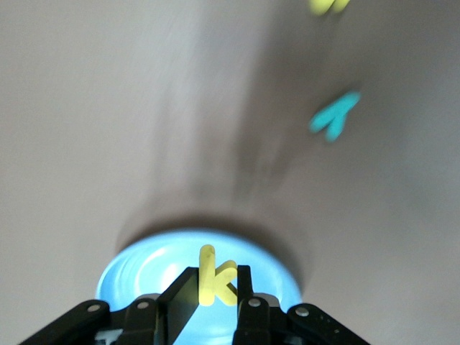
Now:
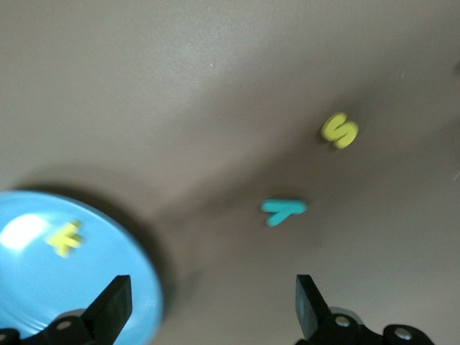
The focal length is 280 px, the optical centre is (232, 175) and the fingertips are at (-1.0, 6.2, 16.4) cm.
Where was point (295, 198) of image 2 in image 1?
[340, 94]
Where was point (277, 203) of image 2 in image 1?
[325, 112]
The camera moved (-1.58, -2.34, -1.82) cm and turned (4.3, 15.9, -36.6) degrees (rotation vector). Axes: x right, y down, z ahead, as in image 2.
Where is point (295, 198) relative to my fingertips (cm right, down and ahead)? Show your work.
Same point in image 1: (340, 94)
Lens distortion: small
Corrected for the turn = (340, 94) rotated by (-4.3, -15.9, 36.6) degrees = (279, 171)
Parallax in y = 171 - 198 = -27 px
Pixels from centre = 171 - 175 = -4 px
Depth = (focal length * move down - pixels from centre * move ahead) / parallax = (280 * (-2.34) - (-4) * (-1.82)) / (-27) = (-655.2 - 7.28) / (-27) = -662.48 / (-27) = 24.5 cm
Right of the camera = (x - centre x) * depth / focal length = (295 - 232) * 24.5 / 280 = 5.5 cm
Down from the camera = (y - centre y) * depth / focal length = (198 - 175) * 24.5 / 280 = 2.0 cm
From the fingertips = (right, down, depth) - fingertips = (5.5, 2.0, 24.5) - (-1.0, 6.2, 16.4) = (6.5, -4.2, 8.1) cm
Would closing now pinch that exact spot? no
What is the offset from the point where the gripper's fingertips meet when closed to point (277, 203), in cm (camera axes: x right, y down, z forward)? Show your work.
Same point in image 1: (325, 112)
Lens distortion: small
Corrected for the turn = (325, 112) rotated by (-4.3, -15.9, 36.6) degrees = (260, 176)
Parallax in y = 176 - 203 = -27 px
Pixels from centre = 176 - 175 = 1 px
Depth = (focal length * move down - pixels from centre * move ahead) / parallax = (280 * (-2.34) - 1 * (-1.82)) / (-27) = (-655.2 - (-1.82)) / (-27) = -653.38 / (-27) = 24.2 cm
Right of the camera = (x - centre x) * depth / focal length = (277 - 232) * 24.2 / 280 = 3.9 cm
Down from the camera = (y - centre y) * depth / focal length = (203 - 175) * 24.2 / 280 = 2.4 cm
From the fingertips = (right, down, depth) - fingertips = (3.9, 2.4, 24.2) - (-1.0, 6.2, 16.4) = (4.9, -3.8, 7.8) cm
Would closing now pinch that exact spot? no
